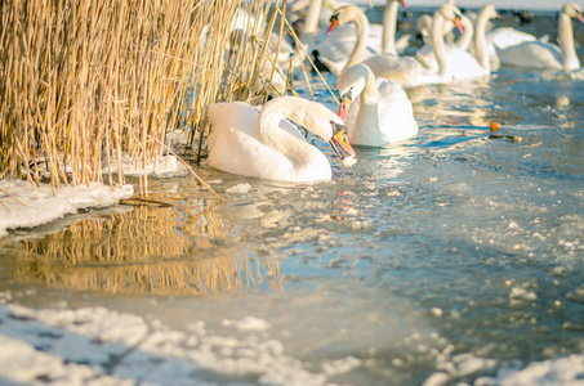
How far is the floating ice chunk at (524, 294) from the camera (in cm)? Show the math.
Edges: (510, 292), (537, 296)
Actual size: about 12.6 cm
Size in pixels = sqrt((537 - 510)^2 + (296 - 292)^2) = 27 px
Focal length: about 740 px
Depth = focal length * actual size / size in pixels = 740 * 12.6 / 27 = 345.3 cm
